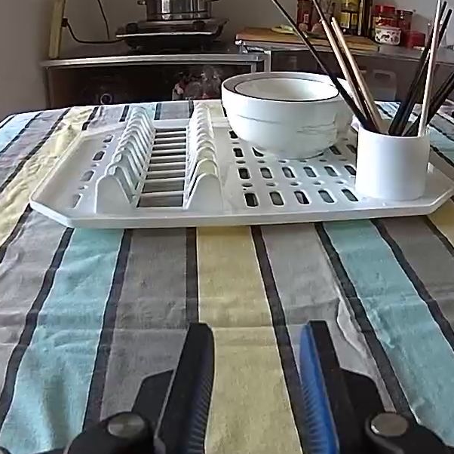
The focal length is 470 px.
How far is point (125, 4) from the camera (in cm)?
168.0
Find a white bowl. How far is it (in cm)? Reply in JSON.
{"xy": [292, 114], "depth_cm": 44.1}
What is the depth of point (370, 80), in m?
1.62
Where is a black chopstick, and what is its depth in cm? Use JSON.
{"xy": [367, 121], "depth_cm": 40.8}
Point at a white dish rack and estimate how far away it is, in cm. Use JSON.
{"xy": [145, 172], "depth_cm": 45.5}
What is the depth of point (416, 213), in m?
0.37
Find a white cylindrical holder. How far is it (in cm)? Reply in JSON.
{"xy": [393, 165], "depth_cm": 38.4}
